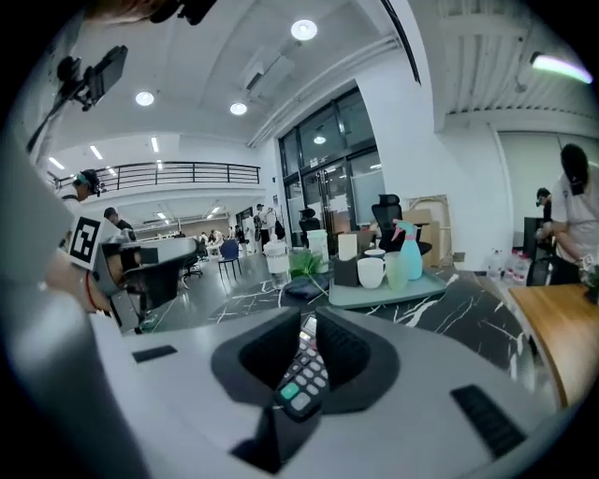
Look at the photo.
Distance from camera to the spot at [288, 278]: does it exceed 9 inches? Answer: Yes
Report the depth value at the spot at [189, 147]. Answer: 343.9 centimetres
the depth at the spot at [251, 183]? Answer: 497.7 centimetres
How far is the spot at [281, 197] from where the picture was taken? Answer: 483.1 centimetres
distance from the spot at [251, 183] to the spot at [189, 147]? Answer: 254.5 centimetres
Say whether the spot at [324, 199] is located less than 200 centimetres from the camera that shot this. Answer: No
